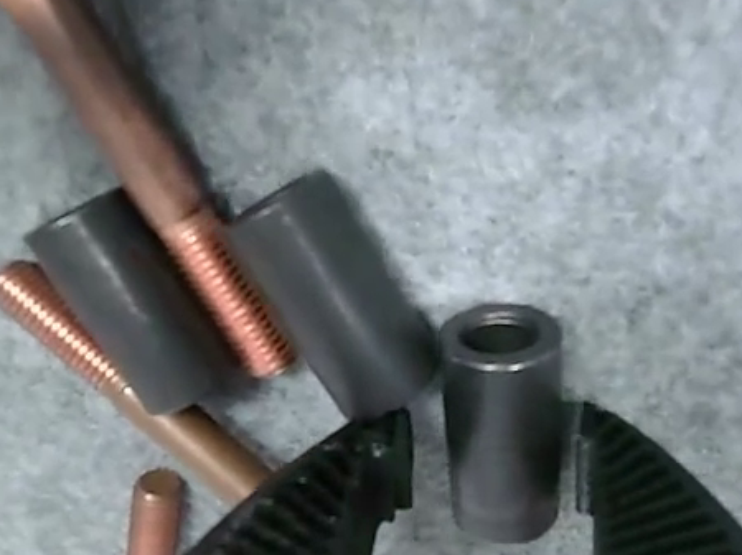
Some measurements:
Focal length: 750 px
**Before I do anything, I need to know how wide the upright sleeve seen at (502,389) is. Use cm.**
Close to 2.0 centimeters.

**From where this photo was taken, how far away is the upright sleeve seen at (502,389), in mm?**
Its depth is about 111 millimeters.

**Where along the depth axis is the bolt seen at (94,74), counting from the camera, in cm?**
It's 10.3 centimeters away.

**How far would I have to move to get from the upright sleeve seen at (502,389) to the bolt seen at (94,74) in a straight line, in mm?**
Best guess: 72 millimeters.

